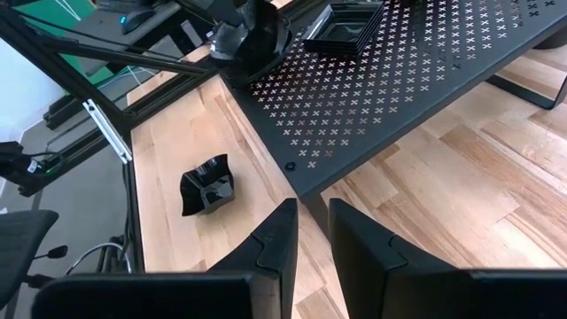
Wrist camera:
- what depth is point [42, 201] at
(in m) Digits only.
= 2.141
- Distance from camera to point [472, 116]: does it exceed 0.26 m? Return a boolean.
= True
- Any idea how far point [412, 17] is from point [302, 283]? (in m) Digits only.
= 0.312
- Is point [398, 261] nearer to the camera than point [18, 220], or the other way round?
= point [398, 261]
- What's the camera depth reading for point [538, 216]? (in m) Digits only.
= 0.285
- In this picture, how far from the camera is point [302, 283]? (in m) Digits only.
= 0.331
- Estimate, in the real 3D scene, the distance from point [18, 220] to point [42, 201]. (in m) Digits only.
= 1.398
